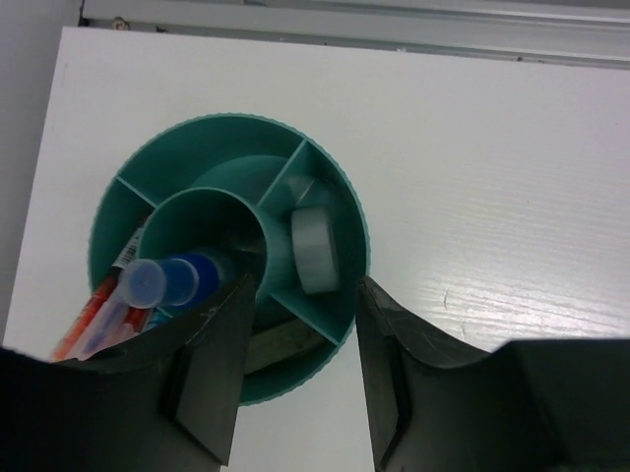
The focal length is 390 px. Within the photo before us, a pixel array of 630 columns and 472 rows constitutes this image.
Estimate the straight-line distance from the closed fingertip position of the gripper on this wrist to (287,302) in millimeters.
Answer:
44

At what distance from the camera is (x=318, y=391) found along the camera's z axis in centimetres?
27.2

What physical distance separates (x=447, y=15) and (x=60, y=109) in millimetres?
326

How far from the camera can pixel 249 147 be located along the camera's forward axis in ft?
0.730

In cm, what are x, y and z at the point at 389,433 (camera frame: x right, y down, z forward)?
(1.5, 4.1, 8.2)

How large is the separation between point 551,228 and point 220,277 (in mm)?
224

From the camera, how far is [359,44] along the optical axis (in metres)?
0.306

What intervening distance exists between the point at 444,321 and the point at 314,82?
7.87 inches

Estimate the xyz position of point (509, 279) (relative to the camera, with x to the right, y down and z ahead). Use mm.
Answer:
(131, 26, 262)

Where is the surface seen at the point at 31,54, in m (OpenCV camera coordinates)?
(-0.288, -0.188, 0.383)

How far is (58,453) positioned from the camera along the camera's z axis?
0.147ft

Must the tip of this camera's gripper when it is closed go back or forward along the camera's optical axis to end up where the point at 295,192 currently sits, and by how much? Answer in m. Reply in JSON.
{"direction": "forward", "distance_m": 0.076}

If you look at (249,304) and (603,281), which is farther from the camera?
(603,281)

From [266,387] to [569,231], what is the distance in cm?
22.3

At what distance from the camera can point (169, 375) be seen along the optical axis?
2.70 inches

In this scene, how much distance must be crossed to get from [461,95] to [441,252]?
115 millimetres

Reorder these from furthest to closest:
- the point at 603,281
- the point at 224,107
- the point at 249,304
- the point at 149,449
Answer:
the point at 224,107 → the point at 603,281 → the point at 249,304 → the point at 149,449

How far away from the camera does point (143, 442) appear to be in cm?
6.3

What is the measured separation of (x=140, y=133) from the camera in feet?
1.002

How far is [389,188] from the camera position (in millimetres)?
278

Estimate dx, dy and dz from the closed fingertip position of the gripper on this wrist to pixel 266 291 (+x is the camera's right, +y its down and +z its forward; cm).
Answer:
(-1.8, 0.7, 2.7)

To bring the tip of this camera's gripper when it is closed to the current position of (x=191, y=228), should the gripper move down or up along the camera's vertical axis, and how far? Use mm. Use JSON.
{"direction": "up", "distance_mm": 23}

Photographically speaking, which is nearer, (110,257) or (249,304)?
(249,304)

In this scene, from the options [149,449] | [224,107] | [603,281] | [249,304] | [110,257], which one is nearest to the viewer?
[149,449]

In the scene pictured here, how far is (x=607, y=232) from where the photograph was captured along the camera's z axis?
0.257 meters

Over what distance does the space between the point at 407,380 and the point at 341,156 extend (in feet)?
0.772
